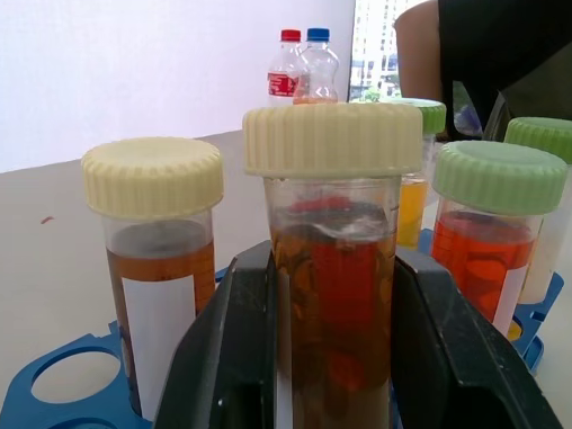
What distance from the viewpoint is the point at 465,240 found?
4.89 inches

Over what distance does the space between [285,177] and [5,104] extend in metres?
0.775

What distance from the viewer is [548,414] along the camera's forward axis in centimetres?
6.2

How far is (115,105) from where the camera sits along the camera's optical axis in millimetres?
855

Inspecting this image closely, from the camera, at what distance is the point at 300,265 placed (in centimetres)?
8.3

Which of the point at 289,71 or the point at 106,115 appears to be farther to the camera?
the point at 106,115

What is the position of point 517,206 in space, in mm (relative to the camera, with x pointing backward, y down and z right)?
(-115, -2, 59)

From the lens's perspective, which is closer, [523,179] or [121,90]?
[523,179]

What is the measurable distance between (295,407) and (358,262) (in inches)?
1.34

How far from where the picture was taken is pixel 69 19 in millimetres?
746

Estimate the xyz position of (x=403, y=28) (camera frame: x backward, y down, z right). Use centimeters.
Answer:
(-97.3, -39.8, 25.1)

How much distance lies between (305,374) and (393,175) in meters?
0.042

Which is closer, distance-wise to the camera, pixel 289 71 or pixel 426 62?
pixel 289 71

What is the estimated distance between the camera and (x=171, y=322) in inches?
4.72

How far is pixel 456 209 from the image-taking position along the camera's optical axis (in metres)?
0.123

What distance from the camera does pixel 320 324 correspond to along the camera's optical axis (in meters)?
0.082

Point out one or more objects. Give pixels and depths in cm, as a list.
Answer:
- cream-capped amber test tube [331,288]: 8.0 cm
